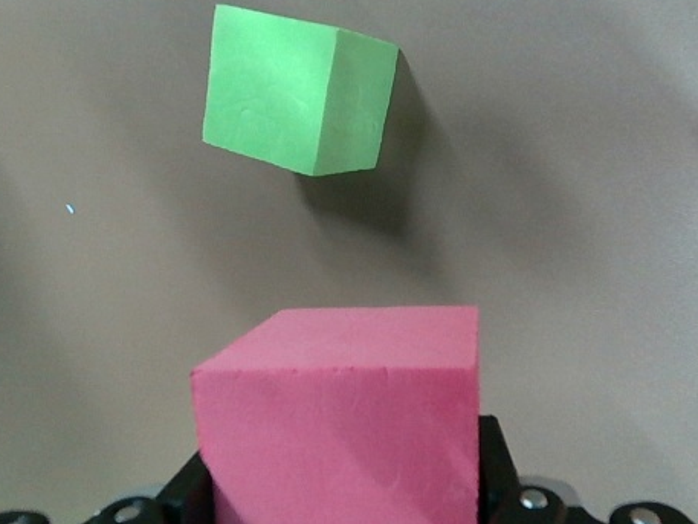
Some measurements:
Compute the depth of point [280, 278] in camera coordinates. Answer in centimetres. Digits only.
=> 33.2
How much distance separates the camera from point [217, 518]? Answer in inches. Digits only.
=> 5.3
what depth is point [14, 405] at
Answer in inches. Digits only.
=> 18.6
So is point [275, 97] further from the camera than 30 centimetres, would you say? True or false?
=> False
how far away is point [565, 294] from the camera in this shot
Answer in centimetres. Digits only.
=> 25.9
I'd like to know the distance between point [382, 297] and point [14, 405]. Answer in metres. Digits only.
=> 0.331
